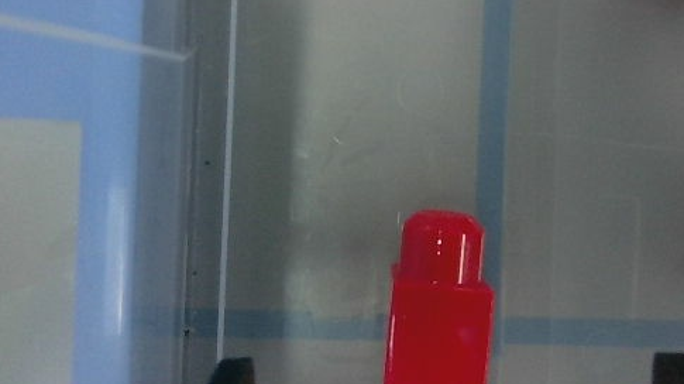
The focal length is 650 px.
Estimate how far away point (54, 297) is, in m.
0.149
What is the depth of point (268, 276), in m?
0.227
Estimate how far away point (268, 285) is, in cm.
22.7
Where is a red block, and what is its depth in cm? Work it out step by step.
Pixel: (437, 321)
Opposite edges: (390, 307), (494, 317)
Apparent size = sqrt((494 - 390)**2 + (317 - 307)**2) = 104 px
Real size ~ 3.1 cm
Depth = focal length * real size / apparent size = 650 * 3.1 / 104 = 19.4 cm
